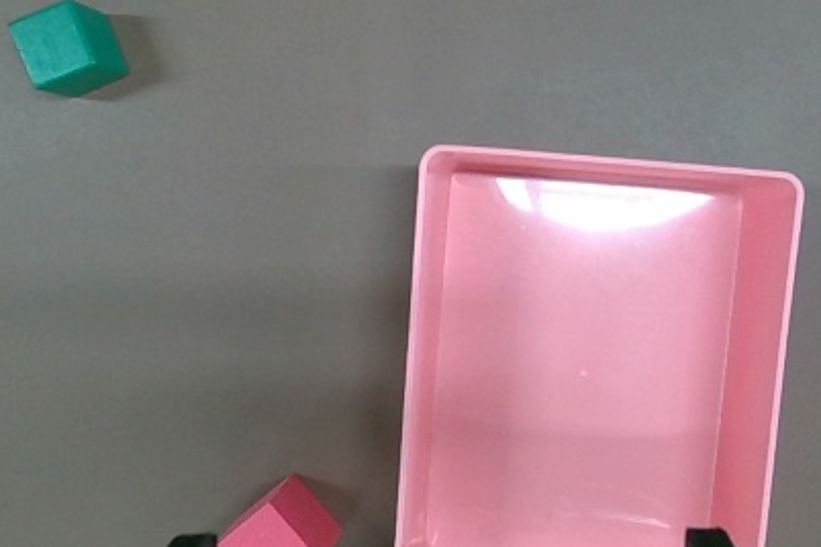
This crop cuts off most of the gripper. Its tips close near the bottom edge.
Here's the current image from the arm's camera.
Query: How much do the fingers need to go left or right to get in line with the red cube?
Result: 14.7 cm left
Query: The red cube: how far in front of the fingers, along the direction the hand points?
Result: 37.6 cm
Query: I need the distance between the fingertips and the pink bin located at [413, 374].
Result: 35.1 cm
